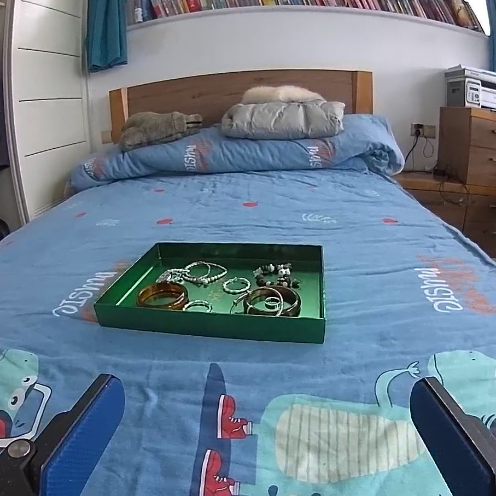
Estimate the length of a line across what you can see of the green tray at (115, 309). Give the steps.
Real size ~ 31.0 cm
Edge pixels: (112, 284), (324, 294)
Size in pixels = sqrt((324 - 112)**2 + (294 - 284)**2) = 212 px
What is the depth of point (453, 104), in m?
1.574
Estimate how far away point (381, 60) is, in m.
1.588
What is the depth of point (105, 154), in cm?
143.5
